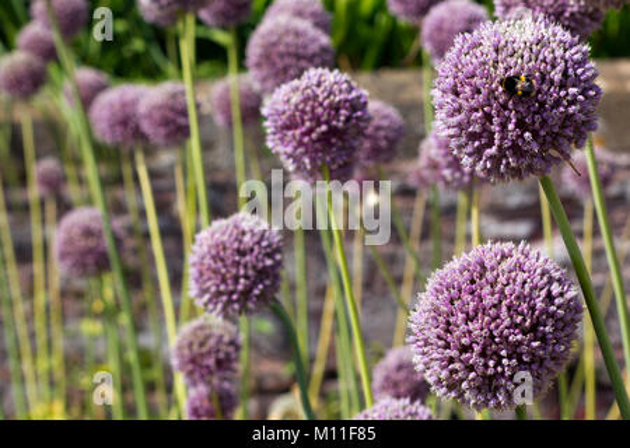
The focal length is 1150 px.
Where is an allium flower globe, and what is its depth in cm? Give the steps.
Position in the image: (494, 325)
Edges: (423, 374), (567, 275)
Span in the image = √((567 − 423)² + (374 − 275)²) = 175 px
Actual span ≈ 9.2 cm
Distance = focal length × actual span / span in the image = 1150 × 9.2 / 175 = 60.5 cm
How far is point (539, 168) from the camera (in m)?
0.606
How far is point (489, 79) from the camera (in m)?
0.598
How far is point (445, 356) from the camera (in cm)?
60.5
